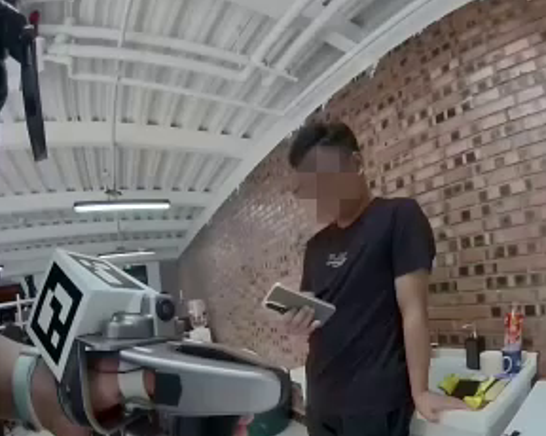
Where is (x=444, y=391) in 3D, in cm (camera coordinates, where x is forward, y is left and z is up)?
(66.0, -49.3, -53.4)

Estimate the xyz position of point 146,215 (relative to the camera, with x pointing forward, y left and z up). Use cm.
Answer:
(564.8, 228.4, 11.1)

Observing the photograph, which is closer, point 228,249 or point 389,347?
point 389,347

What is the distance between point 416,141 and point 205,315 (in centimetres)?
454.2

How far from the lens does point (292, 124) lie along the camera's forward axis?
2470mm

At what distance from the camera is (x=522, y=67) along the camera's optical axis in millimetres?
841

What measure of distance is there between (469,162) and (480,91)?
323 millimetres

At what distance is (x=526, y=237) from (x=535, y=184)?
0.208 m

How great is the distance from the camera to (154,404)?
0.159m

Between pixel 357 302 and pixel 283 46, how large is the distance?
1905 millimetres

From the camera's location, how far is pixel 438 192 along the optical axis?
3.783ft

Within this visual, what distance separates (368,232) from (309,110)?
169.4 cm

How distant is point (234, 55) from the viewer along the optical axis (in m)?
2.087

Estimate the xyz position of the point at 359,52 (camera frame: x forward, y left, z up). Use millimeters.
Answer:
(1660, -425, 1014)

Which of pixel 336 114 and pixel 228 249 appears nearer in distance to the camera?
pixel 336 114

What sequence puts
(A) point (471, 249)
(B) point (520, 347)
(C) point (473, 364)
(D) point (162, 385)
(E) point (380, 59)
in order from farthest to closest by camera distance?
(E) point (380, 59) → (A) point (471, 249) → (C) point (473, 364) → (B) point (520, 347) → (D) point (162, 385)

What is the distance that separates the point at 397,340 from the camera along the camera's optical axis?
683mm

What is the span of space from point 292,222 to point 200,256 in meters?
3.463

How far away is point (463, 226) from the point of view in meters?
1.019

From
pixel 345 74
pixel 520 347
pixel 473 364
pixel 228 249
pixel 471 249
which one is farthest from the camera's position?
pixel 228 249

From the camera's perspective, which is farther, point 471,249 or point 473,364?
point 471,249

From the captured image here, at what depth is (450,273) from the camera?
1.053 m

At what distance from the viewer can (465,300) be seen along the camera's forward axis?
3.169 feet
